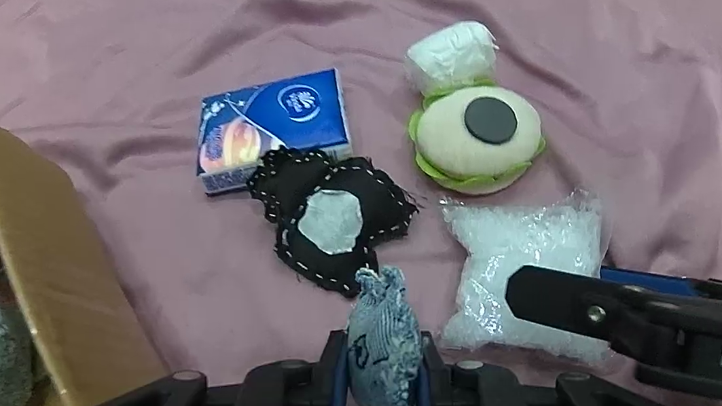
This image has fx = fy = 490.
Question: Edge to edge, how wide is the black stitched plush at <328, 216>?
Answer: 2.4 in

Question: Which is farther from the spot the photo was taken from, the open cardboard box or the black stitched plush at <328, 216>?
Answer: the black stitched plush

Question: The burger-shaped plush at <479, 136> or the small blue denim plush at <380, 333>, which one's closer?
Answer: the small blue denim plush

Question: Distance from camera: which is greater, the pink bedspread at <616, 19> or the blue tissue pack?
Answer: the pink bedspread

